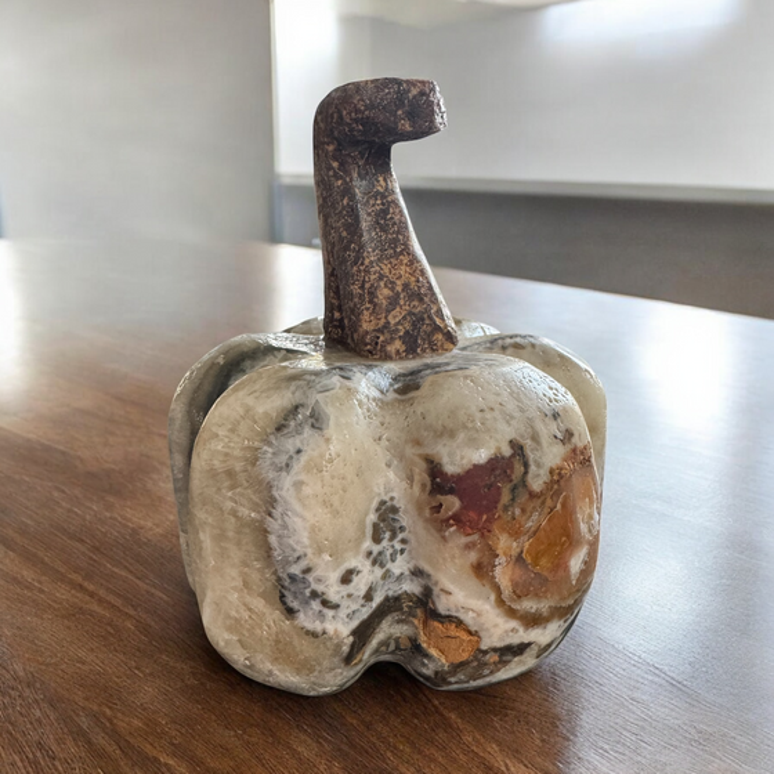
1. Determine whether the carved stone sculpture at x=386, y=456 is narrower than 0.064 m.
(A) No
(B) Yes
(A)
2. Can u tell how long the dark brown stem at x=375, y=221 is
(A) 0.255 m
(B) 0.123 m
(C) 0.059 m
(C)
3. Need depth of the dark brown stem at x=375, y=221 from the camera.
(A) 1.192 m
(B) 0.575 m
(C) 2.472 m
(D) 0.277 m
(D)
